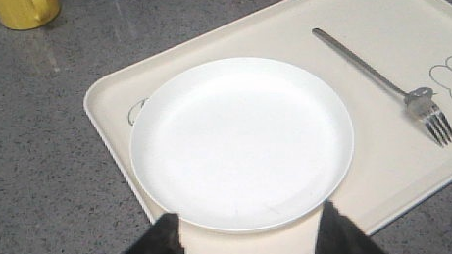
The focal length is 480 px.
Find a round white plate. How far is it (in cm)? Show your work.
Pixel: (241, 146)
Edges: (131, 145), (353, 145)
Size in pixels = 353 − 131 = 222 px
True size ≈ 18.1 cm
Distance from the camera = focal length × true size / size in pixels = 480 × 18.1 / 222 = 39.1 cm
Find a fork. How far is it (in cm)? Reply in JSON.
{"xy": [423, 109], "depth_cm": 41.0}
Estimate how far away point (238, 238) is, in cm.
35.5
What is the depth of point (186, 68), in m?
0.477
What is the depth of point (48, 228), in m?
0.369
